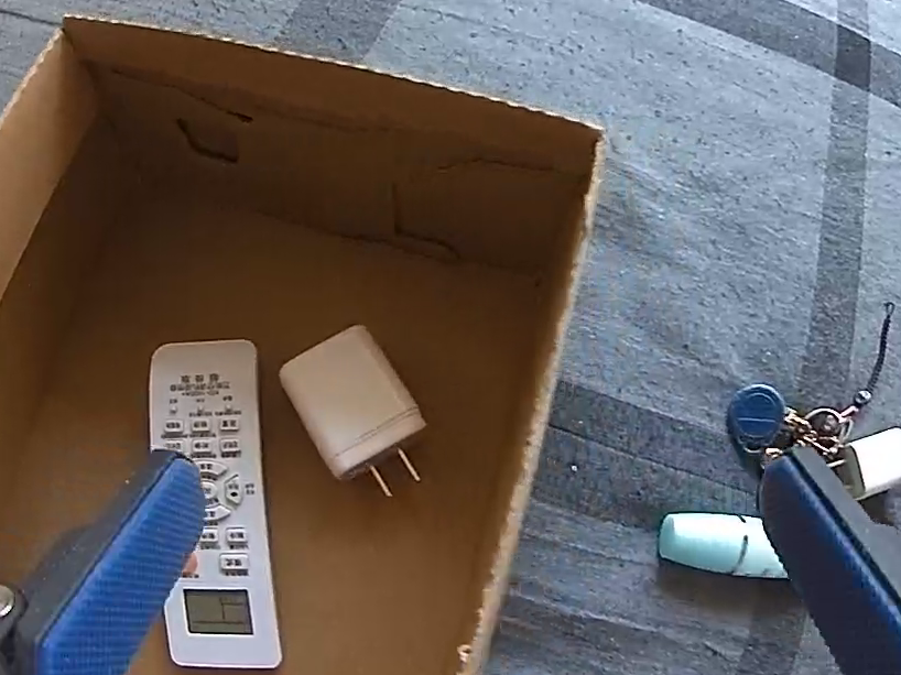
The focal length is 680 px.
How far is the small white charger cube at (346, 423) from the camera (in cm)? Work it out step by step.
Actual size ≈ 4.2 cm
Endpoints: (313, 441), (407, 391)
Size in the image = √((407 − 313)² + (441 − 391)²) = 106 px
Distance = focal length × actual size ÷ size in the image = 680 × 4.2 ÷ 106 = 26.9 cm
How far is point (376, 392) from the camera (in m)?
0.258
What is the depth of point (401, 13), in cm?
37.4
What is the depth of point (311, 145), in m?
0.258
